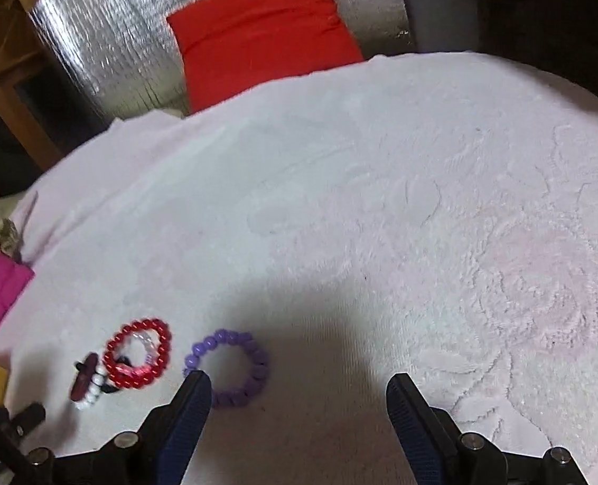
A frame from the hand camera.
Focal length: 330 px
**Question:** Depth to point (323, 140), please. In centimeters, please.
**Answer:** Point (323, 140) sits about 34.1 centimetres away.

**Question:** Camera distance of point (347, 334), in centimeters?
**Answer:** Estimated at 18.0 centimetres.

**Question:** How far is point (449, 476) located from point (323, 140), in centimeters?
**Answer:** The distance is about 32.9 centimetres.

**Question:** Along the viewing direction, how far away is point (562, 313), in centimeters?
**Answer:** 14.2 centimetres, roughly.

